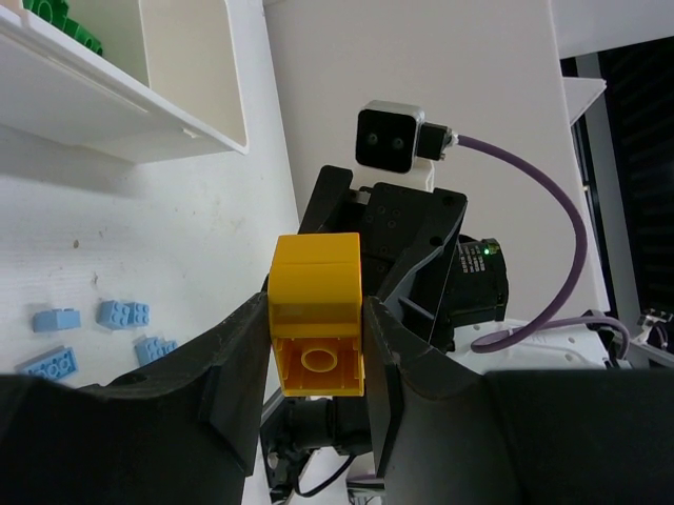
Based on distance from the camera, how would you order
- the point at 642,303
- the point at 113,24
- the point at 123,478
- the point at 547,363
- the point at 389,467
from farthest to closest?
the point at 642,303
the point at 547,363
the point at 113,24
the point at 389,467
the point at 123,478

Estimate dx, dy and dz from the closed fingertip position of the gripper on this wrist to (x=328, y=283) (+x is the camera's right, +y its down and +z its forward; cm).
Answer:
(0.2, -0.8, -1.1)

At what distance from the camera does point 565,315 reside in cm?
78.2

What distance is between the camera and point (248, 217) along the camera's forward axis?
1.815ft

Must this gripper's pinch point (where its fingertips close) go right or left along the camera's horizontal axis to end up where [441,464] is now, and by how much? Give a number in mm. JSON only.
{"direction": "right", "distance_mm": 20}

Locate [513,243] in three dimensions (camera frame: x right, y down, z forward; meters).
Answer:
(0.331, -0.028, 0.779)

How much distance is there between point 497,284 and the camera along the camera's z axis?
307 mm

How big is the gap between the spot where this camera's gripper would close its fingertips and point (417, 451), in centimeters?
9.4

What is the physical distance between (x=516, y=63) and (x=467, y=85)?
0.098 metres

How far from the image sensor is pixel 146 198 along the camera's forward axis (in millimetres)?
343

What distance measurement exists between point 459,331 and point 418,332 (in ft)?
0.491

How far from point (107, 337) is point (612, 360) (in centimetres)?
44.1

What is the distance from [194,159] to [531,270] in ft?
2.083

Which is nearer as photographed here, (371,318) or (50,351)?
(371,318)

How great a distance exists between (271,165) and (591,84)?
122.5 cm

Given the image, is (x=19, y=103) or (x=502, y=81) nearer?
(x=19, y=103)

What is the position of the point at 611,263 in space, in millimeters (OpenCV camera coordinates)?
(2139, 40, 3206)

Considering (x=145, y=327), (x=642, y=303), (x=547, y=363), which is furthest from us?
(x=642, y=303)

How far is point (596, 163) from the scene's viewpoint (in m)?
3.202

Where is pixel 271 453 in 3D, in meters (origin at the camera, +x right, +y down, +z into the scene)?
(-0.081, 0.234, 0.489)

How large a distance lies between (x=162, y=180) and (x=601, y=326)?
457 mm

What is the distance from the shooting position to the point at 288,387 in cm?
15.6

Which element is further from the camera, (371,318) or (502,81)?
(502,81)

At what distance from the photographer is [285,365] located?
0.153 meters

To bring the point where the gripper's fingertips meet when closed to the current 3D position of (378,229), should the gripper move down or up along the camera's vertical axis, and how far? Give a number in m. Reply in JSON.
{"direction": "up", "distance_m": 0.034}

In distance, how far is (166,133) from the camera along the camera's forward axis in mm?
262

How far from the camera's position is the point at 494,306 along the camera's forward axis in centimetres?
32.1
